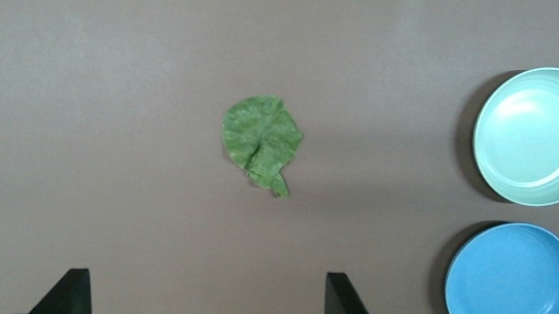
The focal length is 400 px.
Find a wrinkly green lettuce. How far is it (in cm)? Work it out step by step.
Position in the image: (260, 136)
Edges: (250, 179), (270, 96)
Apparent size = √((270 - 250)² + (179 - 96)²) = 85 px
True size ≈ 12.1 cm
Depth = focal length × true size / apparent size = 400 × 12.1 / 85 = 56.9 cm
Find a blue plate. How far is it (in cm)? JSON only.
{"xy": [503, 285], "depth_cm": 60.2}
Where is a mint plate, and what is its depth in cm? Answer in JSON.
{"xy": [521, 136], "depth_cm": 57.7}
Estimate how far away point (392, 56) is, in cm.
56.8
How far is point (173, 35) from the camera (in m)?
0.553
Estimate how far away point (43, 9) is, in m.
0.542
